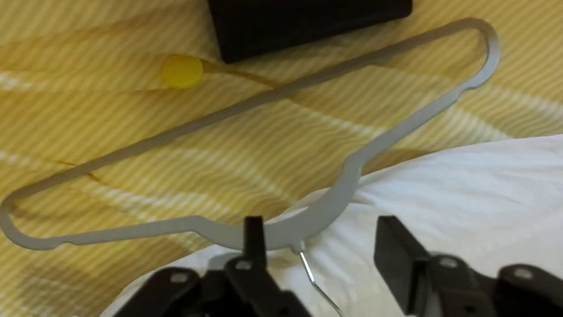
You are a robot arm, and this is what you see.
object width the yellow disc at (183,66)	3.2cm.
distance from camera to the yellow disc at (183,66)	33.4cm.
